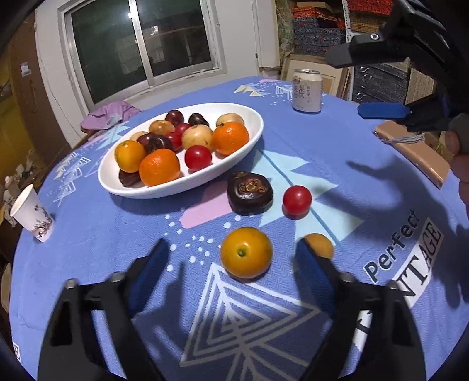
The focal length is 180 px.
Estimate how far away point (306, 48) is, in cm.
104.6
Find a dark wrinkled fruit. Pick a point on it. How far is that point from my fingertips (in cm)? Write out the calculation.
Where the fingertips would meet: at (231, 240), depth ~ 13.1 cm
Dark wrinkled fruit: at (250, 192), depth ~ 16.2 cm
Forward = object depth - fingertip depth = 16.2 - 13.1 = 3.1 cm
Right of the fingertips ~ 1.7 cm
Down from the fingertips ~ -3.5 cm
Straight-line distance = sqrt(forward**2 + right**2 + down**2) = sqrt(3.1**2 + 1.7**2 + (-3.5)**2) = 5.0 cm
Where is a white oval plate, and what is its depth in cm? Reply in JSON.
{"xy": [252, 117], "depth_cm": 26.1}
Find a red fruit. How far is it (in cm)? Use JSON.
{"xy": [297, 200], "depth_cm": 14.8}
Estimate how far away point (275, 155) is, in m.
0.232
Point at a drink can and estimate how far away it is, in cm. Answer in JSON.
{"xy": [307, 91], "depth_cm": 28.8}
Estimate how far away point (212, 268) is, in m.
0.136
